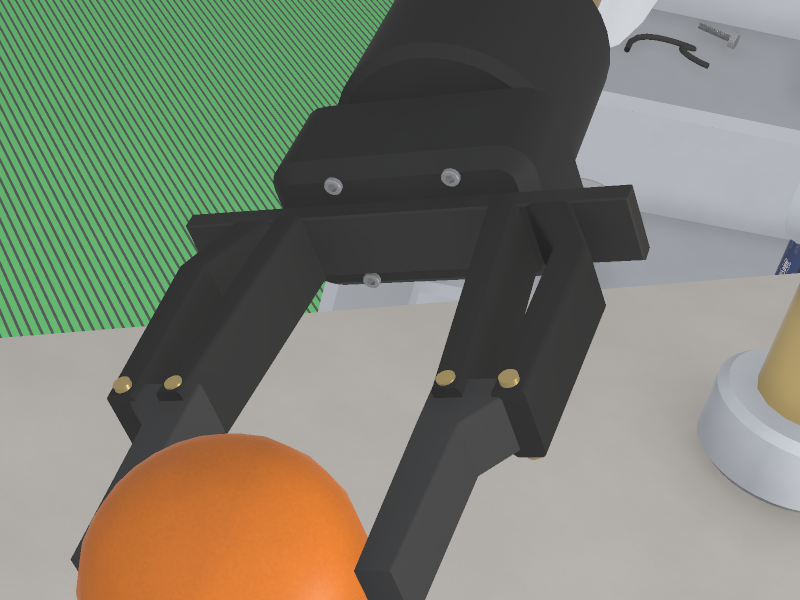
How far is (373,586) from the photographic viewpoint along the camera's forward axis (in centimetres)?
32.9

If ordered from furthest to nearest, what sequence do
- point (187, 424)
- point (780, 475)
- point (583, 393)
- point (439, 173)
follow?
point (583, 393) > point (780, 475) > point (439, 173) > point (187, 424)

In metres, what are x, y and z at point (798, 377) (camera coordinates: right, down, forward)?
(0.168, 0.033, 0.684)

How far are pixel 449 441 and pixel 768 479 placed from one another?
0.37 m

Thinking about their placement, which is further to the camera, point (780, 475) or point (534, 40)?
point (780, 475)

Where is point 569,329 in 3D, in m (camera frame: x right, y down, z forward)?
(0.039, 0.007, 0.374)

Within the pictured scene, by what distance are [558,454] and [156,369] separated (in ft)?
1.05

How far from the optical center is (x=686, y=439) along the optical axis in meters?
0.72

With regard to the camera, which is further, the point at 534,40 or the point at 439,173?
the point at 534,40

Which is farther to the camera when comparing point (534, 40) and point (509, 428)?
point (534, 40)

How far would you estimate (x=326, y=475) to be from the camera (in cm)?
33.9

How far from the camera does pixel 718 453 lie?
70.5 centimetres

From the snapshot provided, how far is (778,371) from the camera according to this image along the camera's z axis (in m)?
0.69

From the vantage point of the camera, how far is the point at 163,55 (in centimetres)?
287.9

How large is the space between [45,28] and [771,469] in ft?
7.78

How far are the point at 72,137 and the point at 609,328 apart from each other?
1.91m

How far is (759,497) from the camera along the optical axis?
2.284 ft

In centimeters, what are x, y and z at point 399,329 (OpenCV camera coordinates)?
(0.0, 1.4, 74.3)

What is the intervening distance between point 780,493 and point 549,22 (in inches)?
12.22

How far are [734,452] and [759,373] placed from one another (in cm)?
4.1

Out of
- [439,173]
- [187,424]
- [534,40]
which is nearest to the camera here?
[187,424]

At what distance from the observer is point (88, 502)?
0.60 metres

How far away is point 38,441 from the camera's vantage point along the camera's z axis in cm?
62.2
